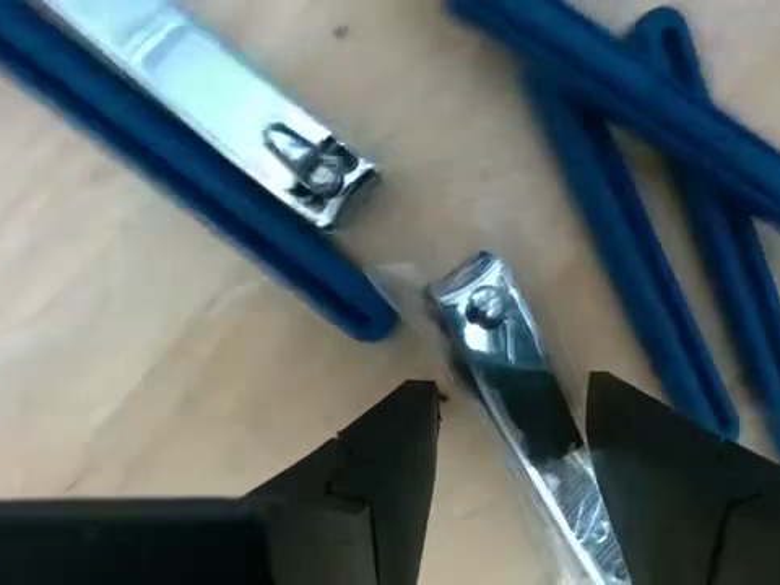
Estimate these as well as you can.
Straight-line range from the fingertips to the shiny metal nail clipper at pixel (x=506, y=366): 1.4 cm.
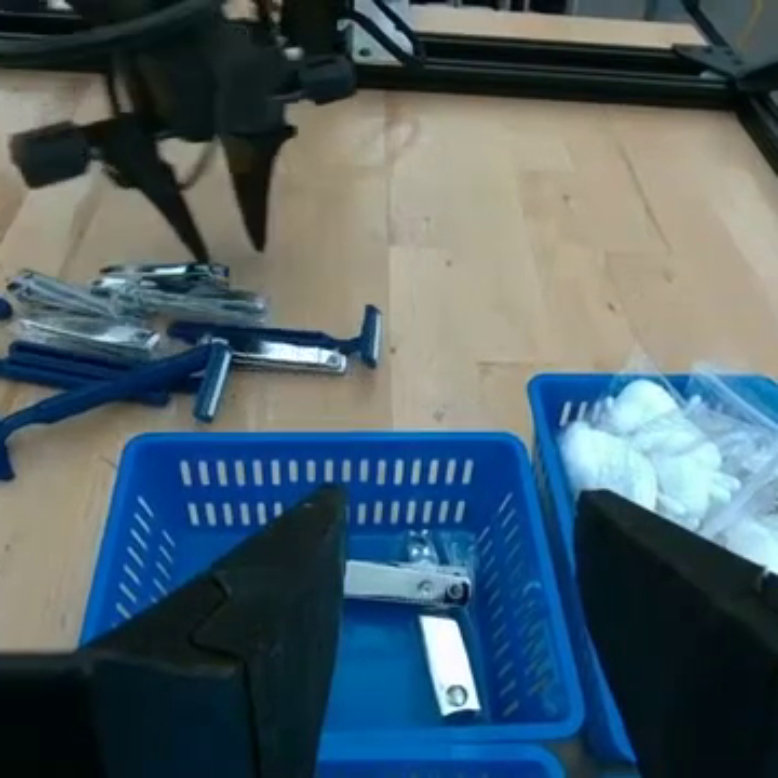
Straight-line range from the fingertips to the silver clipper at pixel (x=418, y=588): 17.3 cm.
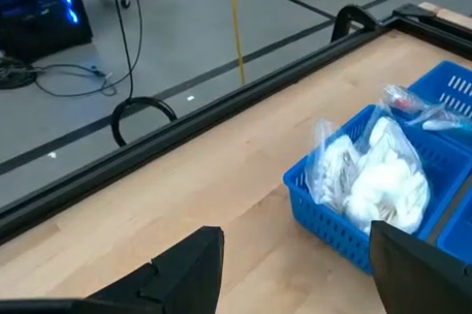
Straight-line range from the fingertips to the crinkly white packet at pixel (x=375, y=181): 16.5 cm.
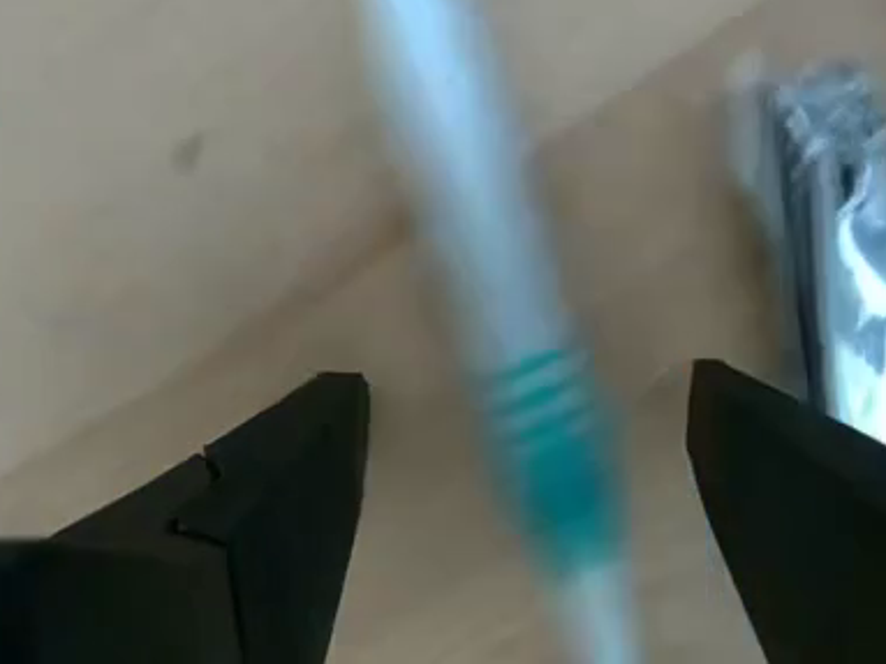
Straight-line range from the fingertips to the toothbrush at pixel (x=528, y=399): 0.9 cm.
